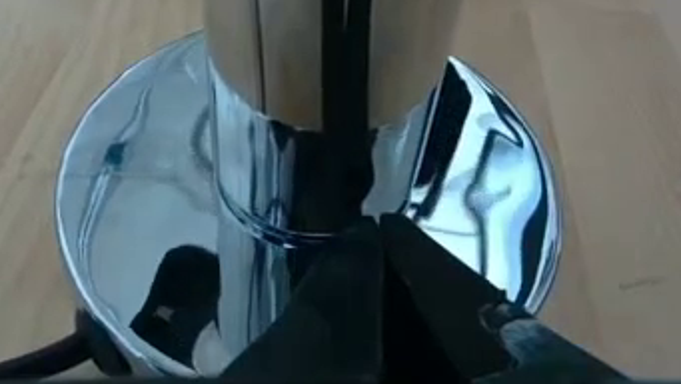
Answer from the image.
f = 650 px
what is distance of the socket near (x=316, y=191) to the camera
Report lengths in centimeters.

From the lens, the socket near (x=316, y=191) is about 10.4 centimeters away.

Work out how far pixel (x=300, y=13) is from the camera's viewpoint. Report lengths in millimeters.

Pixel (x=300, y=13) has a depth from the camera of 81 millimeters.

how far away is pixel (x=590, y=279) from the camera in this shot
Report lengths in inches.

The estimated depth of pixel (x=590, y=279) from the camera is 5.4 inches.

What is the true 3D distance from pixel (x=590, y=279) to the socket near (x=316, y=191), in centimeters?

From pixel (x=590, y=279) to the socket near (x=316, y=191) it is 6.6 centimeters.

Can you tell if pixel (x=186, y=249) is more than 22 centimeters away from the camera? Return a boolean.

False

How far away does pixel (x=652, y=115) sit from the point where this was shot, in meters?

The distance between the lens and pixel (x=652, y=115) is 0.171 meters.

